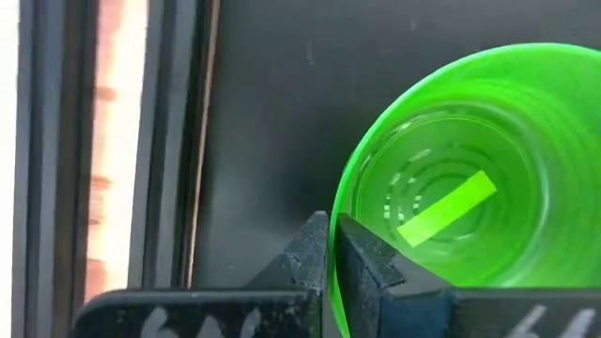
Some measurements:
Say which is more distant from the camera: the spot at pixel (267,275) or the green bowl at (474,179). green bowl at (474,179)
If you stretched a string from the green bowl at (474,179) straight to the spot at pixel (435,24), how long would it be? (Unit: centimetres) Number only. 7.2
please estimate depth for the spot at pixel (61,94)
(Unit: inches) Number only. 5.0
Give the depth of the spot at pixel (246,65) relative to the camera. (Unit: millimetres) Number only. 137
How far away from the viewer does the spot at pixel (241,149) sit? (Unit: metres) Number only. 0.143
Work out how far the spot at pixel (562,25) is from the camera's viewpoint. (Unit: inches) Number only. 5.0
